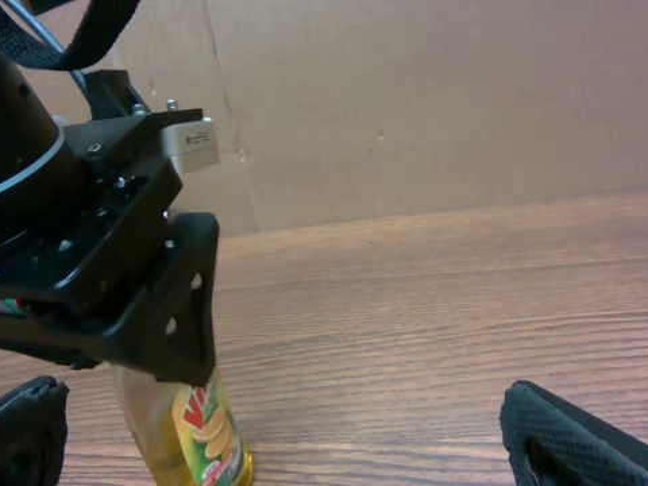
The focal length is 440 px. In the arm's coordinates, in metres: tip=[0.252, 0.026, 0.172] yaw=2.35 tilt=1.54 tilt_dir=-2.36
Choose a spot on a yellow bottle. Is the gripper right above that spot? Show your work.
Yellow bottle: at (196, 454)
Where the gripper would land: below the picture
Error right in the picture: about -0.071 m
Error up in the picture: about 0.084 m
Picture right, in the arm's axes = (cos(yaw), sin(yaw)) = (cos(2.35), sin(2.35)) = (-0.703, 0.711)
Picture up, in the arm's axes = (-sin(yaw), cos(yaw)) = (-0.711, -0.703)
Move = error right * picture right + error up * picture up = -0.071 * (-0.703, 0.711) + 0.084 * (-0.711, -0.703) = (-0.010, -0.110) m
Target = tip + move = (0.252, 0.026) + (-0.010, -0.110) = (0.242, -0.084) m
Distance to move = sqrt((-0.010)^2 + (-0.110)^2) = 0.110 m
Lined up (within 0.02 m)? 0.110 >= 0.02, so no
